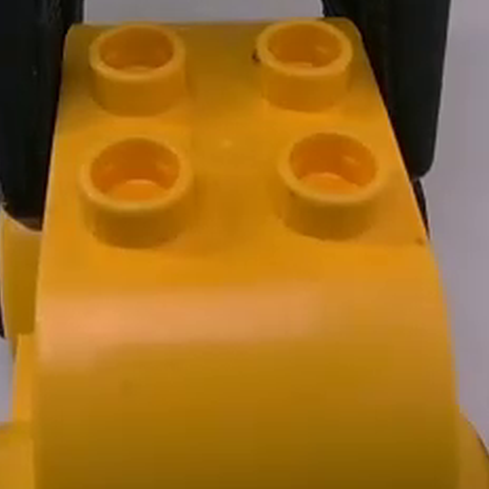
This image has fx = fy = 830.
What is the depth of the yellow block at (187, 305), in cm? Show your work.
Actual size ≈ 3.3 cm
Endpoints: (36, 312), (440, 295)
Size in the image = √((440 - 36)² + (312 - 295)²) = 404 px
Distance = focal length × actual size / size in the image = 830 × 3.3 / 404 = 6.8 cm
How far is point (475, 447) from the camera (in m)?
0.08
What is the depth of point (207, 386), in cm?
6.4
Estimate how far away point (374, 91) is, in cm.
8.1
